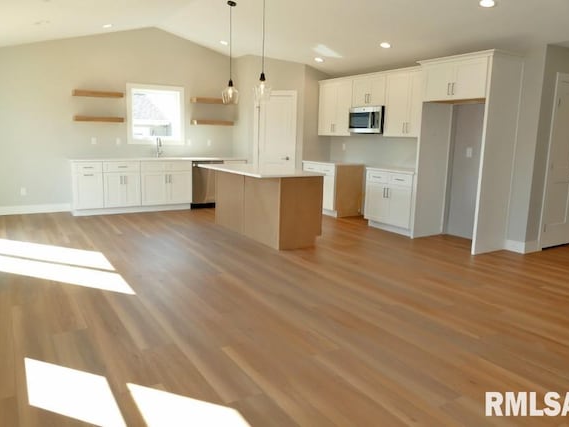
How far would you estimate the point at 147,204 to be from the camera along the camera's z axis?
778 cm

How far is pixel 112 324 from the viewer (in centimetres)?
326

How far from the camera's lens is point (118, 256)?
198 inches

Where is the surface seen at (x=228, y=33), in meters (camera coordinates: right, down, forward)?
(-0.91, -2.93, 7.38)

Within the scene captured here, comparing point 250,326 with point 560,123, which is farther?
point 560,123

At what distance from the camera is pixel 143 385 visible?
248cm

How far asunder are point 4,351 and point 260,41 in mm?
6044

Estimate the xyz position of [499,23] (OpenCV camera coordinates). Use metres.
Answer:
(2.30, -2.03, 4.95)

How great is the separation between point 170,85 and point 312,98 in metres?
2.60

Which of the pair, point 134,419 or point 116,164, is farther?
point 116,164

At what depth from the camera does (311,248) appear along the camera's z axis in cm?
566

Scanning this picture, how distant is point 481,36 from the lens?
5.37 meters

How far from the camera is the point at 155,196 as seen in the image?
7.81 meters

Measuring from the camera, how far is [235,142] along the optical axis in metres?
8.98

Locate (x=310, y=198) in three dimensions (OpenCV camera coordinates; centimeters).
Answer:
(32, -18, 558)

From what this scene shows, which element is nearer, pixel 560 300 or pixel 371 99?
pixel 560 300

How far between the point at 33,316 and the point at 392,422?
2.66 meters

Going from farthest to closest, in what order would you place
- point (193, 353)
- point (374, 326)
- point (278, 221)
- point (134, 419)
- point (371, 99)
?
point (371, 99) > point (278, 221) > point (374, 326) > point (193, 353) > point (134, 419)

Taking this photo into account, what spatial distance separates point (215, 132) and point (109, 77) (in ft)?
7.02

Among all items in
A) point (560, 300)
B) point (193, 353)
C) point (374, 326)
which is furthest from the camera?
point (560, 300)

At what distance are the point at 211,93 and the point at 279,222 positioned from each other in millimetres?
4244

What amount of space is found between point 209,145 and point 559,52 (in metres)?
5.77

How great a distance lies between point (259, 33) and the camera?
7003 mm
